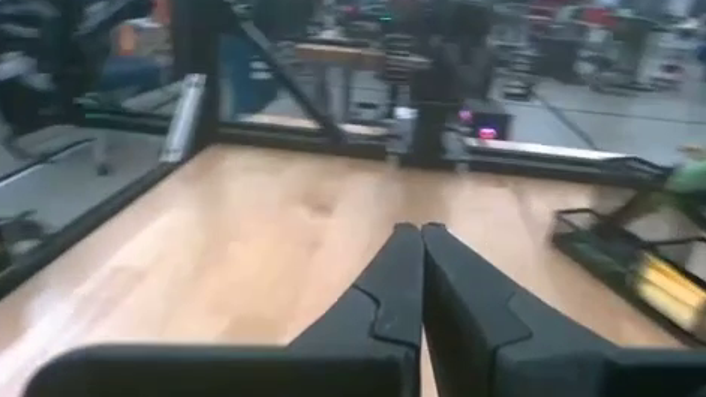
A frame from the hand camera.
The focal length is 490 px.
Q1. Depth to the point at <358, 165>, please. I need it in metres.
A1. Approximately 0.753 m.

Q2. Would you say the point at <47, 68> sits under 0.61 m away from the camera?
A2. No.

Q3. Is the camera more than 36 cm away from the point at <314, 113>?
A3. Yes.

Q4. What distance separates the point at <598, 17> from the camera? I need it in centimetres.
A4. Approximately 450.6 cm.

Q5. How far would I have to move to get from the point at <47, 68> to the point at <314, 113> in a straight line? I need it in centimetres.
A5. Approximately 44.2 cm.

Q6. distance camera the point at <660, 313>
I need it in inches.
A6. Approximately 17.1 in.

